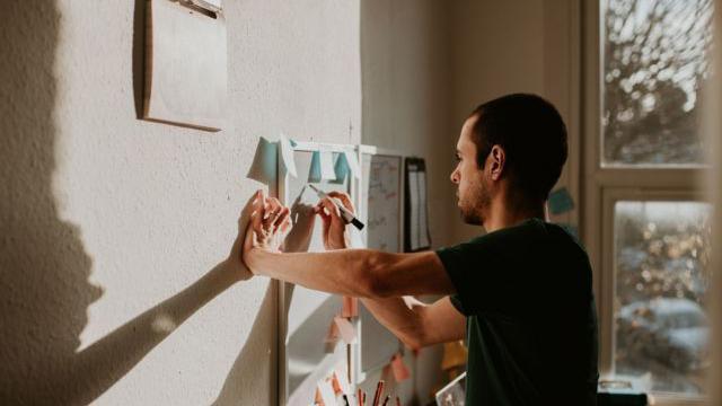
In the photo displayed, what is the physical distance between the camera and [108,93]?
906 mm

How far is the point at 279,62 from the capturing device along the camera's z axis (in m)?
1.37

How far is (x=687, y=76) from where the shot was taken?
251cm

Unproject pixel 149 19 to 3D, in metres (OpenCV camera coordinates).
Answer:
(-0.31, -0.27, 0.97)

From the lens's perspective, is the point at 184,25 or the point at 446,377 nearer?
the point at 184,25

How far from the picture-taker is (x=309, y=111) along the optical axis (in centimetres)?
152

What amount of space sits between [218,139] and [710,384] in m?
2.13

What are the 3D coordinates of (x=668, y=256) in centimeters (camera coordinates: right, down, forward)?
(119, 21, 257)

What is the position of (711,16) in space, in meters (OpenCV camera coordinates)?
(1.29, -0.69, 2.44)

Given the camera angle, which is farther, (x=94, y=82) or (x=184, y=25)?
(x=184, y=25)

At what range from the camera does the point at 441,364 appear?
260 centimetres

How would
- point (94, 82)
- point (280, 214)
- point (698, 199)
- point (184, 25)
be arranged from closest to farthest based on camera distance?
point (94, 82)
point (184, 25)
point (280, 214)
point (698, 199)

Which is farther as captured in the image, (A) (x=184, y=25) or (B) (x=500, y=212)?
(B) (x=500, y=212)

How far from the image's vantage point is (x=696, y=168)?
252 centimetres

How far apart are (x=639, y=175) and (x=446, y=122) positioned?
782mm

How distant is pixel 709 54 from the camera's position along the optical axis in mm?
2434

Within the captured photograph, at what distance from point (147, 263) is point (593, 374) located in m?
0.88

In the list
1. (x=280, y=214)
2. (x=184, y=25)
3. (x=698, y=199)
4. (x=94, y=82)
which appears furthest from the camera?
(x=698, y=199)

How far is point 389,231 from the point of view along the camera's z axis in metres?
2.02

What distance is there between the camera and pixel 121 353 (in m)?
0.95

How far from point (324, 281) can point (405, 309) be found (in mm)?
427

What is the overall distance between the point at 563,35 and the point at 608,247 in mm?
856

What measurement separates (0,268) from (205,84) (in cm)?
47
